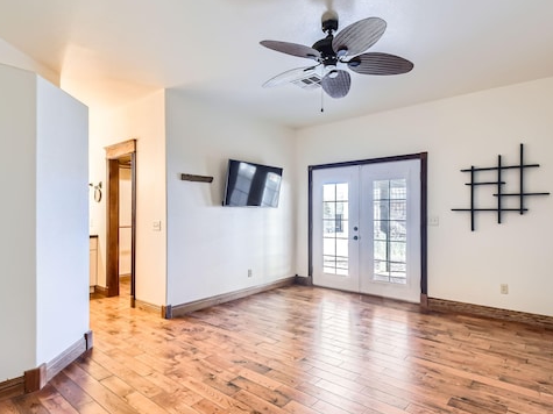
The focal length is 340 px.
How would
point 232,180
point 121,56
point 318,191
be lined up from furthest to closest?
point 318,191
point 232,180
point 121,56

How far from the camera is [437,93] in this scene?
4209 millimetres

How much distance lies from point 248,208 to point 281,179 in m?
0.81

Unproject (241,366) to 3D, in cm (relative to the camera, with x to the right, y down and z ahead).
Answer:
(-29, 133, 279)

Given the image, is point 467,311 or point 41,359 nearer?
point 41,359

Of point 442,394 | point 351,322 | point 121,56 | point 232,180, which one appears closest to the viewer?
point 442,394

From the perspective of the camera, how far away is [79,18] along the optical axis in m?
2.64

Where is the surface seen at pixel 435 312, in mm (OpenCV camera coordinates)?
(2055, 1357, 4279)

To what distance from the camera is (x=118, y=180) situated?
5.22 m

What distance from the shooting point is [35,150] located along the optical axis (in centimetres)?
253

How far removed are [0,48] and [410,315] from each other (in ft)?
16.2

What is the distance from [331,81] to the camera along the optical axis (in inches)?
114

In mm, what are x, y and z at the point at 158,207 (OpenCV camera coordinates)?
(-1451, 11, 4253)

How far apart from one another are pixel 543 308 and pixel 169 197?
4.49 m

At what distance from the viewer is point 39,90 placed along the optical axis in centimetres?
255

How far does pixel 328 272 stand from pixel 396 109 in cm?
272

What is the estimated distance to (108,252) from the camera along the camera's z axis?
204 inches

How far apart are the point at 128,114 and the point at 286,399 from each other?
4075 mm

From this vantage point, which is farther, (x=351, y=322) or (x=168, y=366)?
(x=351, y=322)

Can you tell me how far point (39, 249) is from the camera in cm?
254

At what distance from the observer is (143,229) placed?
4.46 metres

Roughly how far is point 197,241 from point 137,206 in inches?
36.0
